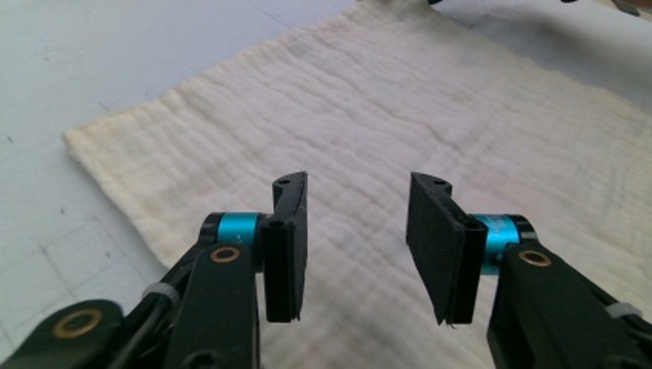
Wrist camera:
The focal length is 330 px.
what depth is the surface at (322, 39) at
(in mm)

252 millimeters

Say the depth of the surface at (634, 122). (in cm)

23.1 centimeters

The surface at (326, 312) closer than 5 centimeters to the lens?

nope

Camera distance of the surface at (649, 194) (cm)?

18.4 centimeters

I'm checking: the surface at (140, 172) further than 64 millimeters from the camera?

yep

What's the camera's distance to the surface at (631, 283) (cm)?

14.5 centimeters

